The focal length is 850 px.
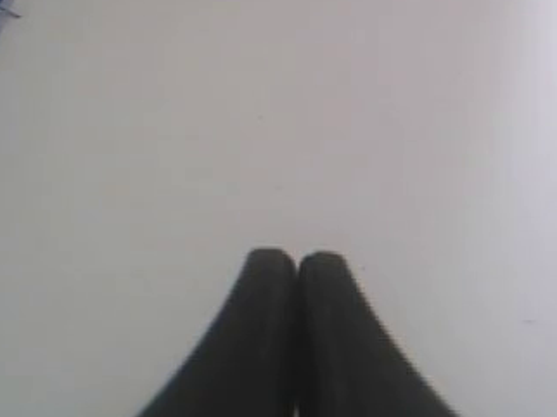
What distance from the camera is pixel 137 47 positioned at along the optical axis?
43.6 centimetres

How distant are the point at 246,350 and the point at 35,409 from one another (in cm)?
21.5

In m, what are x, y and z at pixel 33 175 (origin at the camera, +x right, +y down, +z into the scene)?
(-0.104, -0.014, 0.366)

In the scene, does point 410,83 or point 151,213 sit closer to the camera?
point 151,213

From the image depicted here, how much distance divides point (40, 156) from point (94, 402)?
0.419 ft

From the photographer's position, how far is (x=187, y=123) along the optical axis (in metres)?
0.39

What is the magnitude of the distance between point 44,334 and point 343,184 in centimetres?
13.3

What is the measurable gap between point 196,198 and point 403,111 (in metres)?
0.11

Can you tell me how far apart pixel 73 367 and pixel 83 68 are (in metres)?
0.18

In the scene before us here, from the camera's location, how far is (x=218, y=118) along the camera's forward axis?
15.54 inches

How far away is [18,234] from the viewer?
0.34 metres

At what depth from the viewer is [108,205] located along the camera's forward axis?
354 mm

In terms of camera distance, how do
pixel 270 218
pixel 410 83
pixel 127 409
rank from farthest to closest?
1. pixel 410 83
2. pixel 270 218
3. pixel 127 409

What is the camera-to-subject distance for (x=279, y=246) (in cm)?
33.7

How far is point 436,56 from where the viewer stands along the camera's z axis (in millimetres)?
432

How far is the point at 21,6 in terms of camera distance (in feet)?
1.52

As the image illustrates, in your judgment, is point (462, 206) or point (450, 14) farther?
point (450, 14)

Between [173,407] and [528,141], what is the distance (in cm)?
33.1

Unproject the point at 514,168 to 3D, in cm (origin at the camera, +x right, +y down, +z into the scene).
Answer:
(10.3, -1.7, 37.1)

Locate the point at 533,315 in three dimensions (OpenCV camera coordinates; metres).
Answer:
(0.092, 0.038, 0.314)

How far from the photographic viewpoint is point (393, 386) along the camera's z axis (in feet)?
0.28

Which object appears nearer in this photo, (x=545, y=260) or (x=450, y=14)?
(x=545, y=260)

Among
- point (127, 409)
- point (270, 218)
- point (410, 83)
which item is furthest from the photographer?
point (410, 83)
